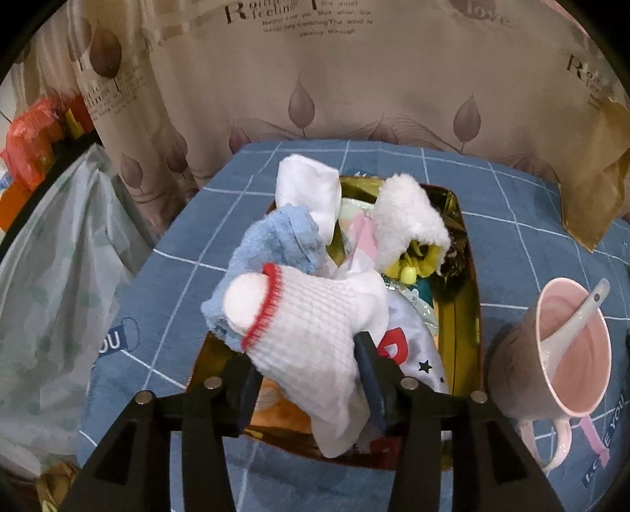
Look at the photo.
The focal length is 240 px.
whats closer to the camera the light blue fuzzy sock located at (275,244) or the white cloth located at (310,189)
light blue fuzzy sock

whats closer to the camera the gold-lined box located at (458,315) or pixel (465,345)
pixel (465,345)

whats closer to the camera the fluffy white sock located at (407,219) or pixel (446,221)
fluffy white sock located at (407,219)

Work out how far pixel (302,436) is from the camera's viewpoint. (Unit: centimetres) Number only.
11.2

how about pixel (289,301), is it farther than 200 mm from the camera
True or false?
false

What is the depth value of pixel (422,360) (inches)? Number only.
5.6

